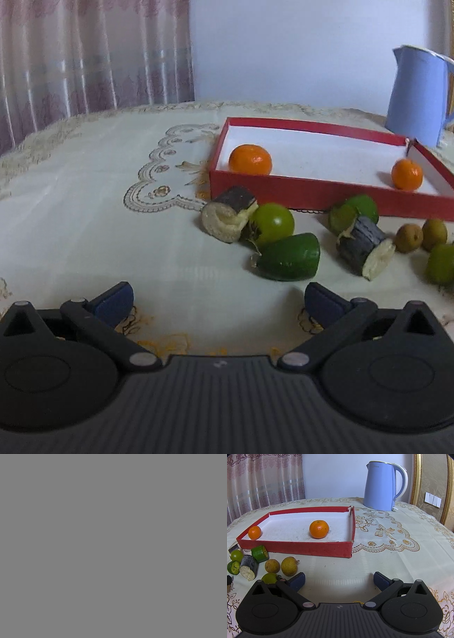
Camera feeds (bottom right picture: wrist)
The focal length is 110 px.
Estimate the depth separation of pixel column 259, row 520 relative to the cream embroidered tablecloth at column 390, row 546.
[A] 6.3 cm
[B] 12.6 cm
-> [A] 6.3 cm
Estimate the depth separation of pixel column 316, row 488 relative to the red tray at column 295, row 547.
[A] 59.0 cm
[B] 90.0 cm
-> [B] 90.0 cm
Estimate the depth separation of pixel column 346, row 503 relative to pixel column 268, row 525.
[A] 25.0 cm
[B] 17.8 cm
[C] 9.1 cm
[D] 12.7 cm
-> [B] 17.8 cm
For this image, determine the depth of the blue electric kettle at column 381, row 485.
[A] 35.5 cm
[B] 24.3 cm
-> [A] 35.5 cm
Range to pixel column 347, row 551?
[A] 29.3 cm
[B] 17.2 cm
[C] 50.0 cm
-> [B] 17.2 cm
